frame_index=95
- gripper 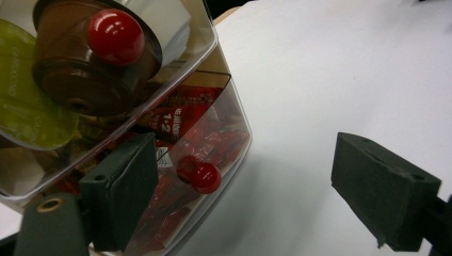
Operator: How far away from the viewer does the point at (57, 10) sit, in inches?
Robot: Approximately 3.4 inches
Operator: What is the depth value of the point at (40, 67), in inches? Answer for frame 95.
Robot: Approximately 3.3 inches
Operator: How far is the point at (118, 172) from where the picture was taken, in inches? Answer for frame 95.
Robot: Approximately 2.7 inches
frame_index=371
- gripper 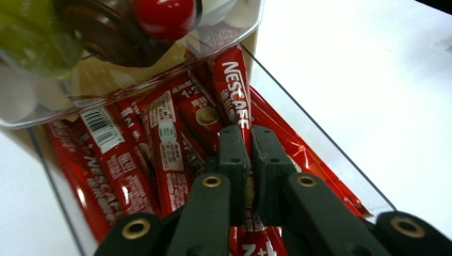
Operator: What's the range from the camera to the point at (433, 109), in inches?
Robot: Approximately 9.1 inches
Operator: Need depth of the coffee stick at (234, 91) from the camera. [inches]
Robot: Approximately 4.4 inches
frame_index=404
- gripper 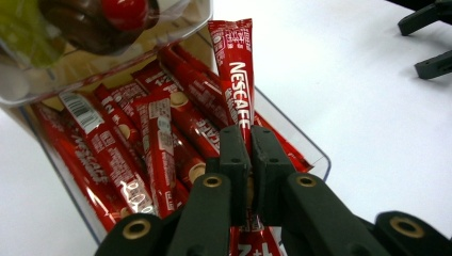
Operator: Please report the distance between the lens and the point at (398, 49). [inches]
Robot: Approximately 12.2 inches
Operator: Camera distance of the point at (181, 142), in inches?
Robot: Approximately 6.2 inches
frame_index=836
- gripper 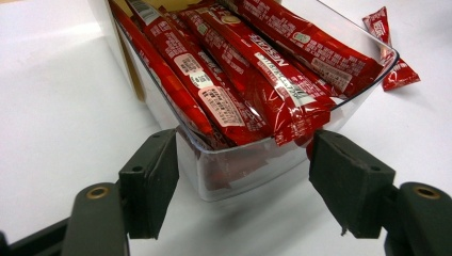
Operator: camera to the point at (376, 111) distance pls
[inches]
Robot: Approximately 7.8 inches
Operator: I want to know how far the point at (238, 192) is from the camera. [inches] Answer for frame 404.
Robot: Approximately 3.1 inches
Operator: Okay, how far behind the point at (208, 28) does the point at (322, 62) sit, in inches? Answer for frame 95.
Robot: Approximately 5.6 inches
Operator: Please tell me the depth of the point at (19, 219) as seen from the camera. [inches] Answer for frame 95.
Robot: Approximately 9.7 inches
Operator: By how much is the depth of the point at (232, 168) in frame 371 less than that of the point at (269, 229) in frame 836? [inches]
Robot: 2.3 inches
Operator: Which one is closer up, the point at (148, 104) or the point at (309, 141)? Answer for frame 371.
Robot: The point at (148, 104)
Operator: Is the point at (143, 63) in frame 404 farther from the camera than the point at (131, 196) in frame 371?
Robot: Yep
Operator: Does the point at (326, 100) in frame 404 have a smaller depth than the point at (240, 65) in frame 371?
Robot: Nope
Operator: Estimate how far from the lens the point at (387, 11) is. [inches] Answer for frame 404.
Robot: Approximately 14.7 inches
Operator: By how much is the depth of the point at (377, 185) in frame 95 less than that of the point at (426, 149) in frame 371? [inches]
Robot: 5.2 inches
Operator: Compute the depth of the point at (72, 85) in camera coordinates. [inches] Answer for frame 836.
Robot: Approximately 8.3 inches
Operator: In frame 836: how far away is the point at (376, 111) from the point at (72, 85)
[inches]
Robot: Approximately 10.7 inches
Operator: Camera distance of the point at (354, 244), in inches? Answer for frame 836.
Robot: Approximately 5.1 inches
